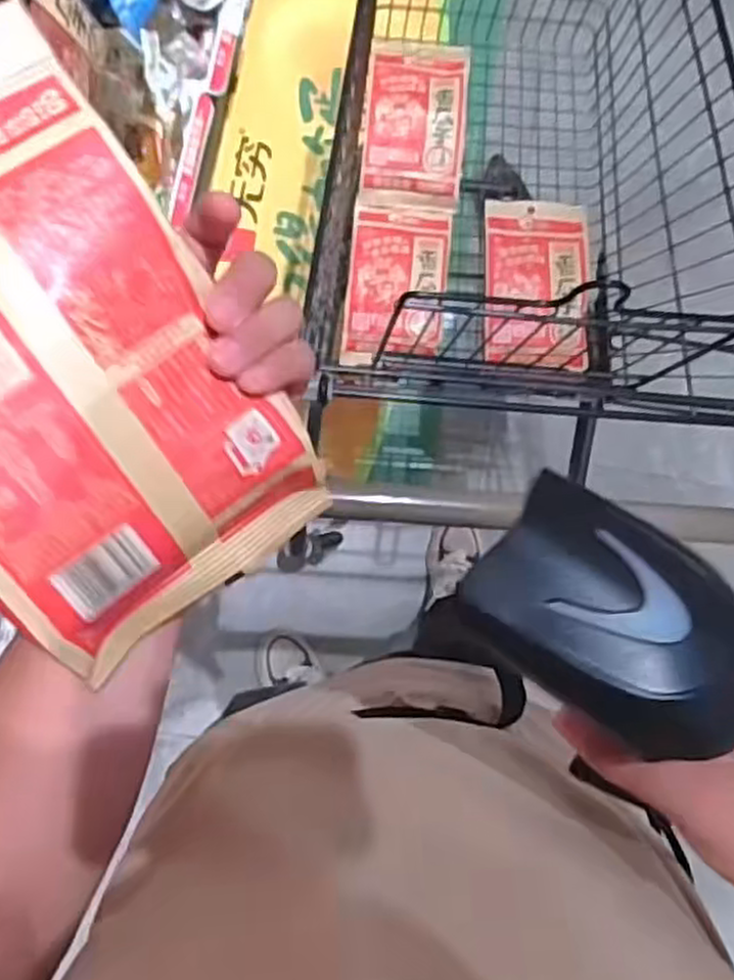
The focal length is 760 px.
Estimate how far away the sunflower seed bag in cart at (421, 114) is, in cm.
100.2
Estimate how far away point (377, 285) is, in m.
0.976
